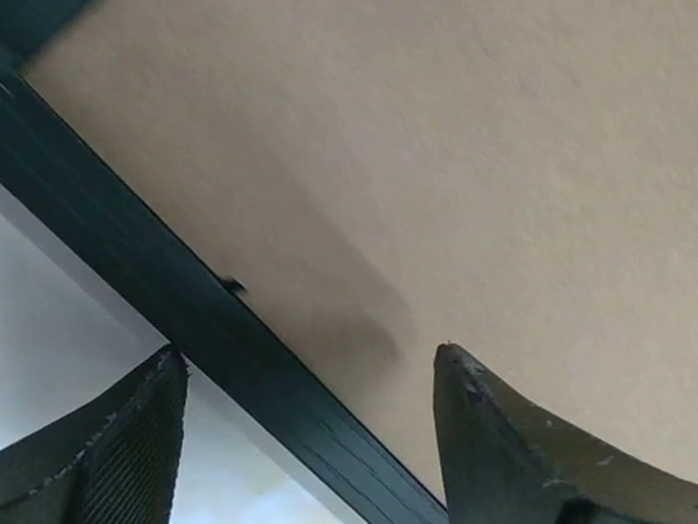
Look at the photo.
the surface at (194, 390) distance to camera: 0.154 m
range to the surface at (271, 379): 0.161 m
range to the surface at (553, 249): 0.183 m
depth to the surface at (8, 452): 0.087 m
